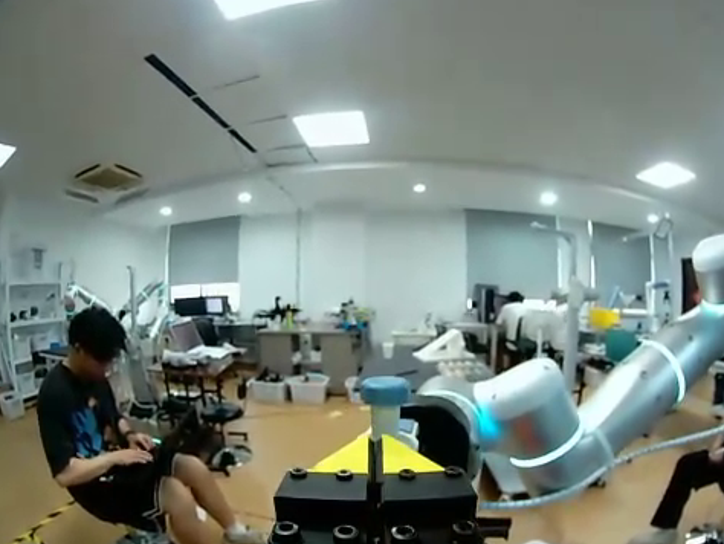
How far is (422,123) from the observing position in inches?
102.58

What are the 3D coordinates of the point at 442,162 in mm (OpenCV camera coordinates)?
(852, -1210, 3329)

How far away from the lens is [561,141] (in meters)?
2.483

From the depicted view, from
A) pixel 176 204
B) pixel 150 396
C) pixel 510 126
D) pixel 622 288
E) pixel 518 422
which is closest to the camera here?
pixel 518 422

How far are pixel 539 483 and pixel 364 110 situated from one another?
104.67 inches

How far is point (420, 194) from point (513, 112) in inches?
87.71

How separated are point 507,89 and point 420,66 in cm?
66.5

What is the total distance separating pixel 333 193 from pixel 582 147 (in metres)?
3.123

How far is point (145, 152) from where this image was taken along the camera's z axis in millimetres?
2556

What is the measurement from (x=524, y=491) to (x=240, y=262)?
5.028 meters

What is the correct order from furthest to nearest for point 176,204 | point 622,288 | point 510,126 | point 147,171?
1. point 622,288
2. point 176,204
3. point 147,171
4. point 510,126

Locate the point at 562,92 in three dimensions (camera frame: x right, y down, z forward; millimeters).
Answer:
(1407, -1373, 1758)

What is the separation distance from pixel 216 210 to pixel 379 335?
10.704ft

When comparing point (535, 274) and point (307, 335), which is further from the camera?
point (535, 274)

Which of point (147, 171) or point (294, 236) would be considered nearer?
point (147, 171)

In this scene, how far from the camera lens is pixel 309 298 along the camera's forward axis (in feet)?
16.110

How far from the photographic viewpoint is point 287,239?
5121 mm

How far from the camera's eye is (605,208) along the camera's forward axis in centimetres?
389.1

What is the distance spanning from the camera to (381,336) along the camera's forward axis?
15.896ft

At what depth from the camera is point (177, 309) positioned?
498.3 centimetres

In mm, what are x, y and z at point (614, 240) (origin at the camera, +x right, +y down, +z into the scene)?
(4576, -770, 4614)

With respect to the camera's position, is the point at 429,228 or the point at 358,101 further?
the point at 429,228

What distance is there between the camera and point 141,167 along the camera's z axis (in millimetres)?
2867
